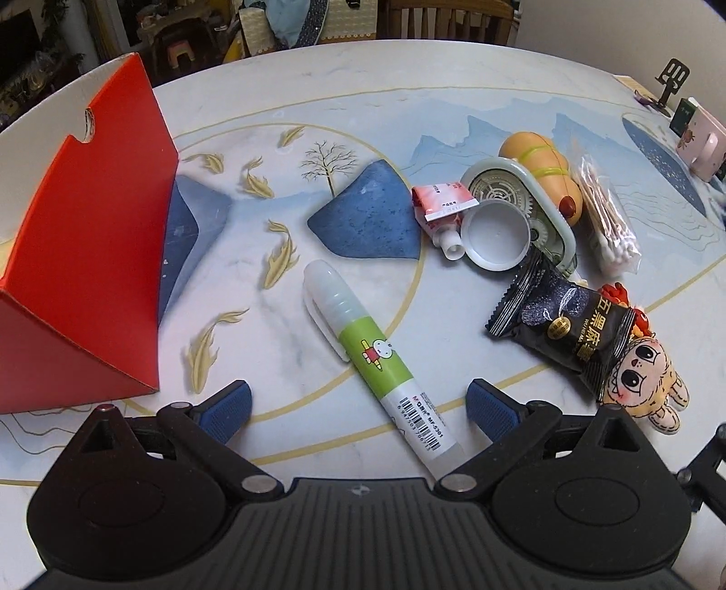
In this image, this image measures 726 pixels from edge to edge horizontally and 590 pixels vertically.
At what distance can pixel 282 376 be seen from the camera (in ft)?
0.523

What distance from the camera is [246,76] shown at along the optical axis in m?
0.327

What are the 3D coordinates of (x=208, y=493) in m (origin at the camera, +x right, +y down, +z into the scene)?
(-0.029, 0.037, 0.054)

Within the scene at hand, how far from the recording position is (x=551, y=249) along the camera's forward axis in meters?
0.170

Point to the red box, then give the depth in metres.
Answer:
(86, 268), 0.109 metres

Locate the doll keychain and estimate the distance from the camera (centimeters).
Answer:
(640, 377), 12.9 centimeters

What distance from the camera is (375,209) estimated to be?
0.695ft

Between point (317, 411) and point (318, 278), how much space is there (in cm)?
6.7

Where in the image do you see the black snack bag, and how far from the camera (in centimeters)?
(561,327), 14.4 centimeters

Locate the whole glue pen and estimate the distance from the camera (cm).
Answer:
(379, 363), 14.5 cm

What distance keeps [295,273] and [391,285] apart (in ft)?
0.177

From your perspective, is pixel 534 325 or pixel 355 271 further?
pixel 355 271

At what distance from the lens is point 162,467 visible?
0.059 metres

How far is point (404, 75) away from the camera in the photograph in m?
0.318

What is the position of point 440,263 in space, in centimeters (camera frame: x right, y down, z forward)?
(4.6, -2.2, 19.1)

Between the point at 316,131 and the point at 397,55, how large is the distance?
0.218m

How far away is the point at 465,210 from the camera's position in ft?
0.577

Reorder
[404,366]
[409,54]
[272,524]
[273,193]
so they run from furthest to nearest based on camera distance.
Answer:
[409,54] → [273,193] → [404,366] → [272,524]

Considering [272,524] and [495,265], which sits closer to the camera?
[272,524]

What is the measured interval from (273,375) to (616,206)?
225 millimetres

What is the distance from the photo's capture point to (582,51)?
58.4 cm
